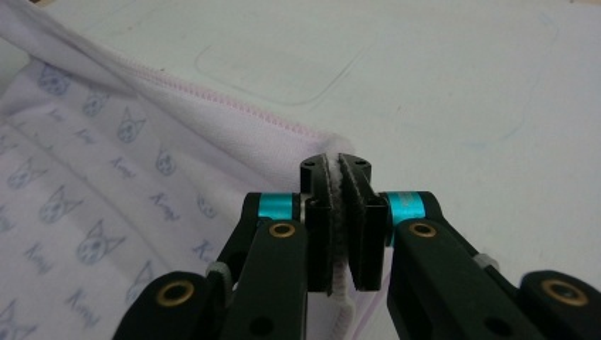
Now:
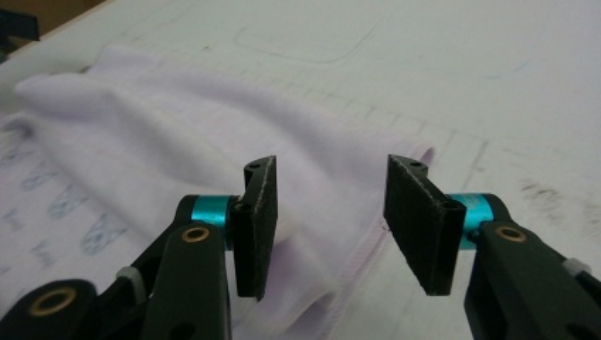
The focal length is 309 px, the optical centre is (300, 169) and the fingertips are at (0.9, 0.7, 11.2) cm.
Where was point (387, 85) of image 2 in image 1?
[360, 144]
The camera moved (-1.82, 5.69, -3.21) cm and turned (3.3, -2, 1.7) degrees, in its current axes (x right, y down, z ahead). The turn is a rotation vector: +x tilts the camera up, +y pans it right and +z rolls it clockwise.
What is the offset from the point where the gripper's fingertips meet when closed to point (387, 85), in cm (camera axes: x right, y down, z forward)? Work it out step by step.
Match in image 1: (360, 144)
Lens distortion: small
With the camera's turn undone = (360, 144) rotated by (-3.3, 2, -1.7) degrees = (371, 160)
Parallax in y = 160 − 85 = 75 px
Pixels from centre = 160 − 169 = -9 px
Depth = (focal length × move down − pixels from centre × move ahead) / parallax = (309 × 5.69 − (-9) × (-3.21)) / 75 = (1758.21 − 28.89) / 75 = 1729.32 / 75 = 23.1 cm
Right of the camera = (x − centre x) × depth / focal length = (387 − 300) × 23.1 / 309 = 6.5 cm
Down from the camera = (y − centre y) × depth / focal length = (85 − 169) × 23.1 / 309 = -6.3 cm
Offset = (right, down, depth) − fingertips = (6.5, -6.3, 23.1) − (0.9, 0.7, 11.2) = (5.6, -7.0, 11.9) cm
If I closed now, would that point be between the fingertips? no
